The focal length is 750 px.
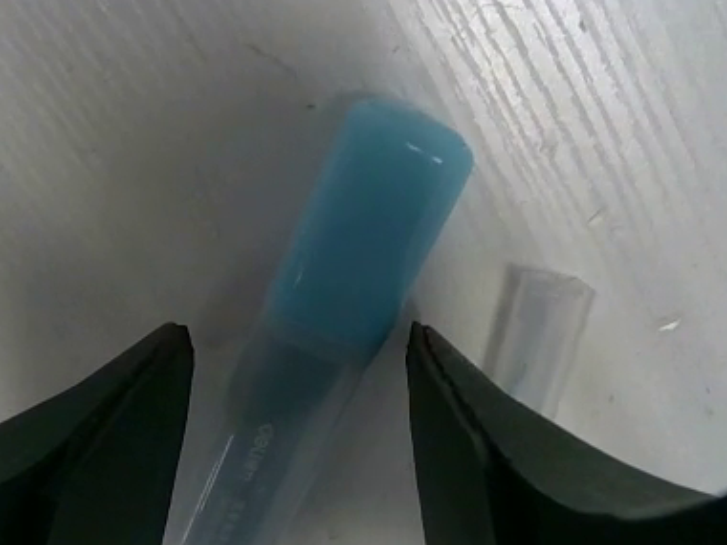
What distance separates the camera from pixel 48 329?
15.0 cm

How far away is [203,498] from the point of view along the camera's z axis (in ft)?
0.538

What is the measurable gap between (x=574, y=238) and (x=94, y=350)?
0.325 ft

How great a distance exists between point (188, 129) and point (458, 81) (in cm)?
5.0

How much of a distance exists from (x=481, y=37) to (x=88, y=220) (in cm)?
8.1

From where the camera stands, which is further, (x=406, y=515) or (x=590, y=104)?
(x=406, y=515)

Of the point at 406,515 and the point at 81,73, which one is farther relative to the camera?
the point at 406,515

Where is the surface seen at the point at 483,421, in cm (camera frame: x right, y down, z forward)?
(1.5, 1.9, 9.6)

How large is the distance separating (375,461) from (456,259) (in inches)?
1.91

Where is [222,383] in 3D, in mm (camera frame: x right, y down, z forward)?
(-29, 23, 156)

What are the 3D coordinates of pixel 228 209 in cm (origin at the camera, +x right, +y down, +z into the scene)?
(-2.6, -1.2, 14.3)

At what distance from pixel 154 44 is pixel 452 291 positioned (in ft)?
0.240

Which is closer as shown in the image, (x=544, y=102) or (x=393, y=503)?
(x=544, y=102)

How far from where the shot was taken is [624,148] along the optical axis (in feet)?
0.464

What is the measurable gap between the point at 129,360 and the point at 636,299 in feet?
0.321

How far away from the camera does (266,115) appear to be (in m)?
0.137

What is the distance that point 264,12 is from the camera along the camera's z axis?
5.16 inches

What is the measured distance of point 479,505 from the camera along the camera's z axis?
0.083 metres

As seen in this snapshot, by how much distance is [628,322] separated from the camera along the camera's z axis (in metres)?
0.153

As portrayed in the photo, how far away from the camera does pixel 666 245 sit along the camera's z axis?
148 mm

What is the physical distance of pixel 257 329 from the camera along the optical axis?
0.151 meters
